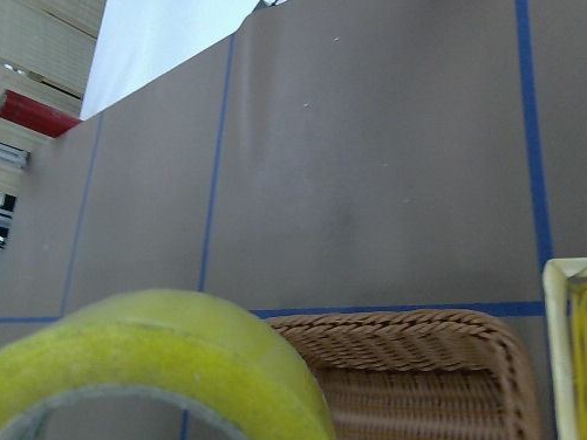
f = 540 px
Operator: Report the depth value at the spot at <538, 279>. [cm] Round it. Answer in JSON.
Robot: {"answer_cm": 39}
Operator: What's the camera depth reading for the spot at <444, 4>, in cm? Round it. Answer in JSON.
Robot: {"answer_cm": 52}
Operator: which is deeper the spot at <291, 411> or the spot at <196, 26>
Answer in JSON.
Robot: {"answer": "spot at <196, 26>"}
Operator: hey which is further back, the spot at <77, 258> or the spot at <430, 408>
Answer in JSON.
Robot: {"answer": "spot at <77, 258>"}
Operator: the depth at the spot at <101, 100>, in cm? Round it. Answer in JSON.
Robot: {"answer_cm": 128}
